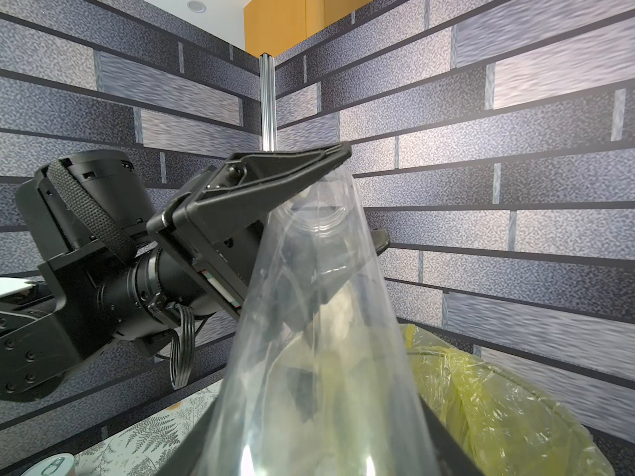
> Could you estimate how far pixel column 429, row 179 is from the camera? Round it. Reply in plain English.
Looks like 0.61 metres.
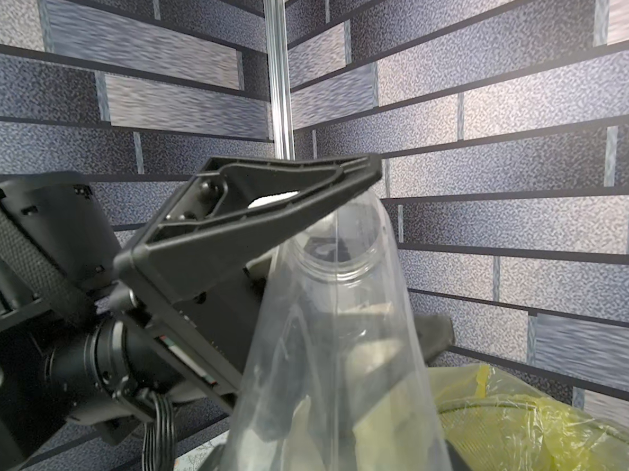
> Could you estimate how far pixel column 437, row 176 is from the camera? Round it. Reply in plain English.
Looks like 0.65 metres.
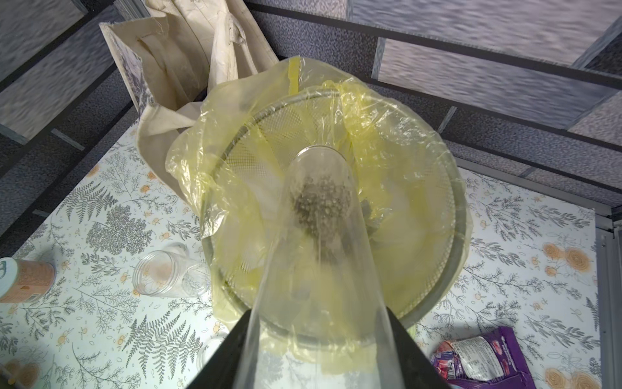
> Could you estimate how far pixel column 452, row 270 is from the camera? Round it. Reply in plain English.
Looks like 0.17 metres.
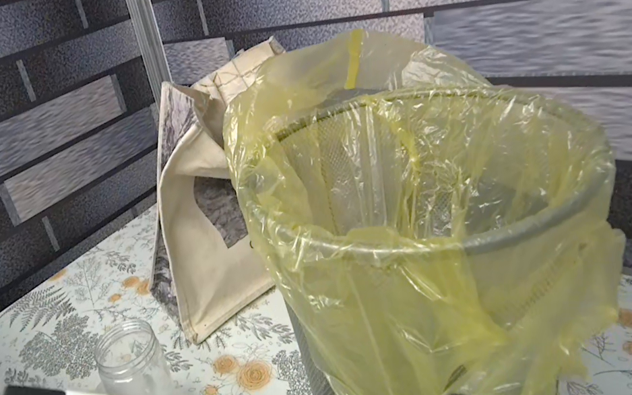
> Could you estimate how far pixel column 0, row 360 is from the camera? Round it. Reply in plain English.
Looks like 0.60 metres.
